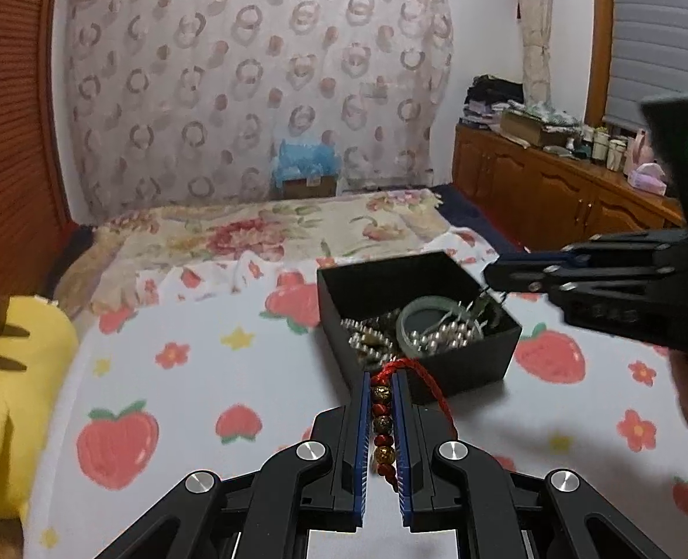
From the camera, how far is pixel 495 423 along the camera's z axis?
237 mm

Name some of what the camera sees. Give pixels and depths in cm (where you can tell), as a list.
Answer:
- floral cover [265, 233]: 119.2 cm
- black box [484, 356]: 24.6 cm
- jade bangle [411, 316]
- red cord bracelet [386, 420]

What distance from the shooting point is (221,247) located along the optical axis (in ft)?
3.689

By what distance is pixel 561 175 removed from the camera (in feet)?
4.549

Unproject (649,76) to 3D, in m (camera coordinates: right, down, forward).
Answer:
(1.490, -1.060, 1.090)

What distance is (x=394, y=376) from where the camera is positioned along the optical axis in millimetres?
117

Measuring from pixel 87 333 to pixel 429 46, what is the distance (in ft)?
7.360

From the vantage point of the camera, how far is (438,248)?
1.004 metres

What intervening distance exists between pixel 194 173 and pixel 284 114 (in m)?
0.623

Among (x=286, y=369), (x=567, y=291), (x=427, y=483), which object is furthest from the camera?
(x=286, y=369)

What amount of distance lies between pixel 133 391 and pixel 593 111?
87.21 inches

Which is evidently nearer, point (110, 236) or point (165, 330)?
point (165, 330)

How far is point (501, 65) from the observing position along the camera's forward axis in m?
1.947

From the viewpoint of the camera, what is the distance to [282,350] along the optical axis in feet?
1.028

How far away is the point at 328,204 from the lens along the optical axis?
1.386 m

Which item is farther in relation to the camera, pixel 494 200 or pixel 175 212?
pixel 494 200

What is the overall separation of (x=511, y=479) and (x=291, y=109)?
7.016 feet

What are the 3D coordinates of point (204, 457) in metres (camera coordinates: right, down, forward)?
(-0.101, 0.123, 0.218)
